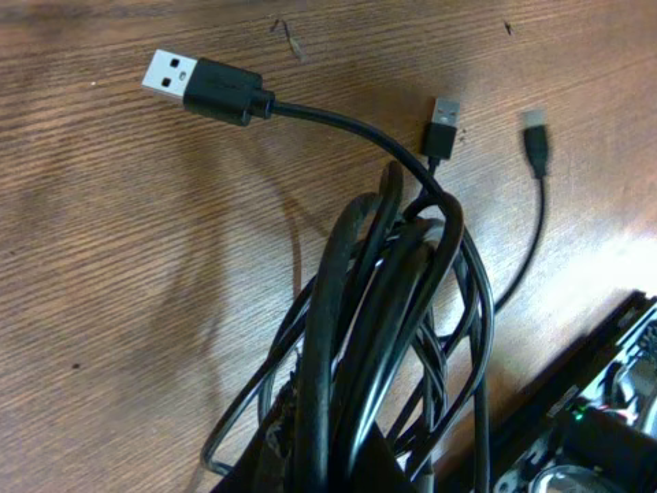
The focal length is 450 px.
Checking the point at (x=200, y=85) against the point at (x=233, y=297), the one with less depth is the point at (x=200, y=85).
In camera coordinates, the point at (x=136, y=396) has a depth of 170 mm.
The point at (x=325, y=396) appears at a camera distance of 63 mm.
